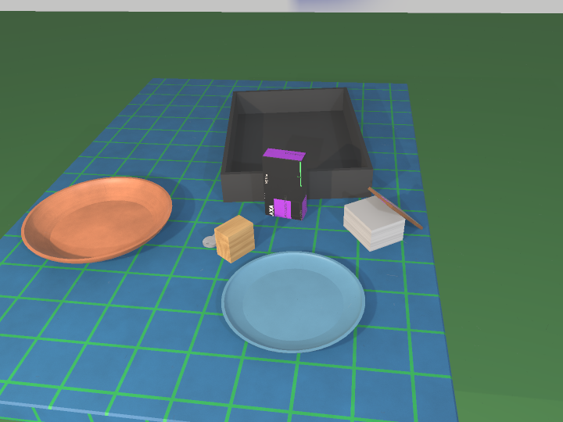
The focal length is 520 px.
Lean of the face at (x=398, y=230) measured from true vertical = 0°
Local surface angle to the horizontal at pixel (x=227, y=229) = 0°
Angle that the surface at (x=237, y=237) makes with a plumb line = 1°
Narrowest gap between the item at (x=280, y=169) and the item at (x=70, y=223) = 5 inches
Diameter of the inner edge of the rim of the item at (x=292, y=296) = 6 inches
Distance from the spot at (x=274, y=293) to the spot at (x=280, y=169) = 7 inches
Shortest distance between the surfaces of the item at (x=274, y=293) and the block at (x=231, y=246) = 1 inch
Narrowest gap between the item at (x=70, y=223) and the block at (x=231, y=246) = 3 inches
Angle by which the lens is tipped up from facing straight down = 55°
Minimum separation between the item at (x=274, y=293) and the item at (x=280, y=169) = 3 inches
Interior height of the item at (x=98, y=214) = 1 inch
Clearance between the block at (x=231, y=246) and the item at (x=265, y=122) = 4 inches
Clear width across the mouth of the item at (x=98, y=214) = 7 inches
